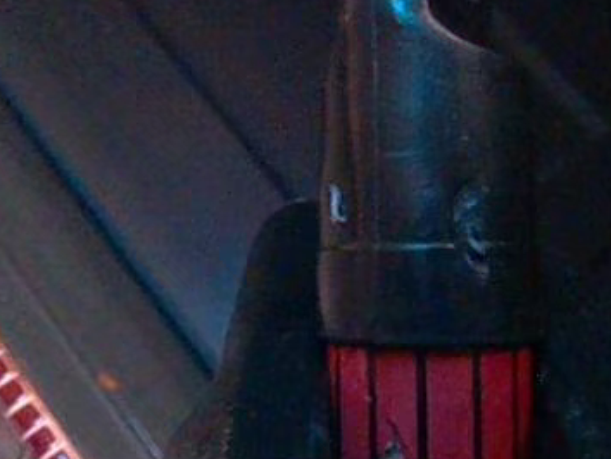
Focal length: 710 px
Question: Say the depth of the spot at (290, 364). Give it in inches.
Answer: Approximately 2.6 in.

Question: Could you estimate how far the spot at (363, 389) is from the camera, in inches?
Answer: The spot at (363, 389) sits about 2.4 in away.

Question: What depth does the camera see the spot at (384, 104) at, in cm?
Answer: Maybe 6.1 cm.

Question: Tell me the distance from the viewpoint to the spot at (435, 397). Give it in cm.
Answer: Its depth is about 5.9 cm.

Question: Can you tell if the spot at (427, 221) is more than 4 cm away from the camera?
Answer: yes

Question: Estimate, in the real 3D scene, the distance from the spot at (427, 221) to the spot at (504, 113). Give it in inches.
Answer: I get 0.5 in.

